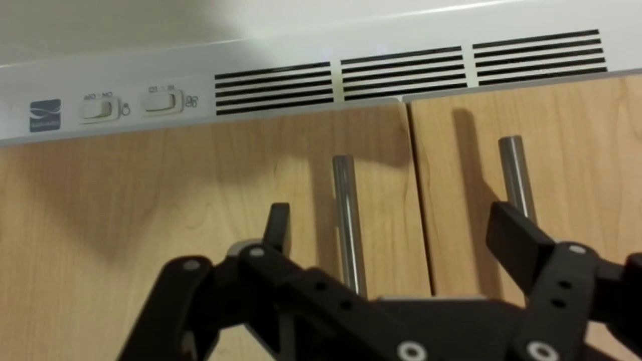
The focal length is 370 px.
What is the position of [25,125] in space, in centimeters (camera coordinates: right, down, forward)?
(-20.8, -3.9, 25.7)

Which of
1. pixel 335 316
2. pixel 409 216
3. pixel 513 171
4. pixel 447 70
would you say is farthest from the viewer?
pixel 447 70

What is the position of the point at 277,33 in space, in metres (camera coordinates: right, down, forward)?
(-0.032, -0.102, 0.254)

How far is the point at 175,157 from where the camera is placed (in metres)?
0.239

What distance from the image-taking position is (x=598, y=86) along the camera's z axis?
226 mm

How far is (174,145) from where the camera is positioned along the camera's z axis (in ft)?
0.788

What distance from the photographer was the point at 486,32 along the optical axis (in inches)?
9.55

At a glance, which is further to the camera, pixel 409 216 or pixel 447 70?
pixel 447 70

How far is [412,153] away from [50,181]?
0.236m

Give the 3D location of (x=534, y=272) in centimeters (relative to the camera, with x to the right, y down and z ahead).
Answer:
(7.4, 3.2, 12.9)

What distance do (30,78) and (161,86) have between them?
0.320 ft

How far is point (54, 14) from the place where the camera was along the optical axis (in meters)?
0.239

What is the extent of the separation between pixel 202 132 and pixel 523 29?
0.724 feet

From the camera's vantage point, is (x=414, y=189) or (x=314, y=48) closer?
(x=414, y=189)

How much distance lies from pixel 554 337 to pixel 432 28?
0.219 metres

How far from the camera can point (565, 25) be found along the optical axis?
24.0cm

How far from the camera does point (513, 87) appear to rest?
23.5cm

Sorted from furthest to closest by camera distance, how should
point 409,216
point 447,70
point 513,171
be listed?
point 447,70 → point 409,216 → point 513,171

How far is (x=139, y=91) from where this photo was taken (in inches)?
10.06

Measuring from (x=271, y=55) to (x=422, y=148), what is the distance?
0.393 feet

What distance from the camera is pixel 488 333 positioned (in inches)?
3.35

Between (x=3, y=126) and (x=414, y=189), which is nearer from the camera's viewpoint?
(x=414, y=189)
